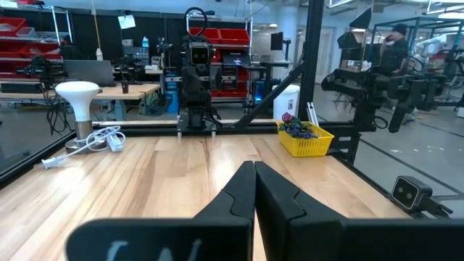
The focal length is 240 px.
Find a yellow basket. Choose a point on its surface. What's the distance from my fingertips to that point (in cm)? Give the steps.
Where the fingertips would meet: pixel (255, 173), depth ≈ 11.0 cm
Yellow basket: pixel (301, 147), depth ≈ 59.9 cm
Forward = object depth - fingertip depth = 59.9 - 11.0 = 48.9 cm
Right of the fingertips ≈ 16.3 cm
Down from the fingertips ≈ 1.9 cm
Distance = √(forward² + right² + down²) = √(48.9² + 16.3² + 1.9²) = 51.6 cm
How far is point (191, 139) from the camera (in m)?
0.719
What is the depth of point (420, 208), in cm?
38.2
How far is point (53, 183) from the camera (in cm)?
46.4
